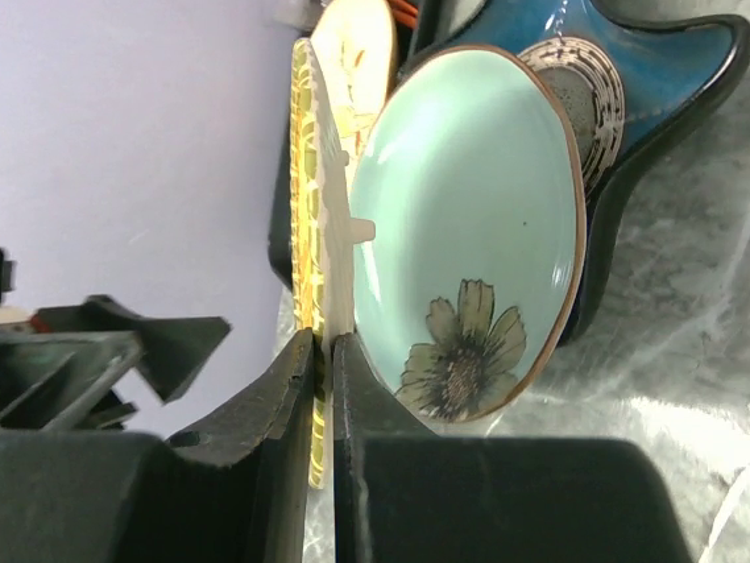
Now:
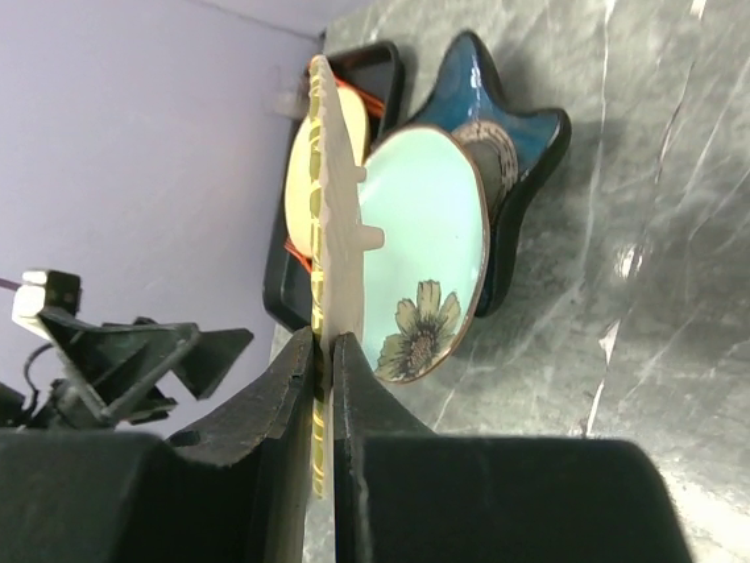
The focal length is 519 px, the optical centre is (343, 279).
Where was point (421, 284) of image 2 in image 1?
[465, 282]
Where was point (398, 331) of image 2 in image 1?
[430, 341]
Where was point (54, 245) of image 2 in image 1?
[12, 195]
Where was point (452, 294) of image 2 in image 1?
[513, 310]
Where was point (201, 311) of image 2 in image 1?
[196, 267]
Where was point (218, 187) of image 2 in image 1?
[210, 119]
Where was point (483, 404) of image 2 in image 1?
hidden
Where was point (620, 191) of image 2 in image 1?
out of view
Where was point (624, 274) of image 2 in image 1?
out of view
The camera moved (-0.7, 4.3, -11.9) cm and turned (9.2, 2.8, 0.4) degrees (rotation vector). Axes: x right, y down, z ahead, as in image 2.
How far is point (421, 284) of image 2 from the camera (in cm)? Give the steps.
Same point in image 1: (465, 282)
Lens distortion: small
Corrected for the turn = (465, 282) rotated by (-9.2, -2.8, -0.4) degrees = (440, 365)
Shift in y = 365 − 284 = 81 px
Pixels from centre = 365 − 279 = 86 px
Depth = (focal length × move down − pixels from centre × move ahead) ÷ shift = (519 × 4.3 − 86 × (-11.9)) ÷ 81 = (2231.7 − (-1023.4)) ÷ 81 = 3255.1 ÷ 81 = 40.2 cm
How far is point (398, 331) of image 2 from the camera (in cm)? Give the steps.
Same point in image 1: (430, 341)
Lens distortion: small
Corrected for the turn = (430, 341) rotated by (-9.2, -2.8, -0.4) degrees = (407, 427)
Shift in y = 427 − 331 = 96 px
Pixels from centre = 427 − 279 = 148 px
Depth = (focal length × move down − pixels from centre × move ahead) ÷ shift = (519 × 4.3 − 148 × (-11.9)) ÷ 96 = (2231.7 − (-1761.2)) ÷ 96 = 3992.9 ÷ 96 = 41.6 cm
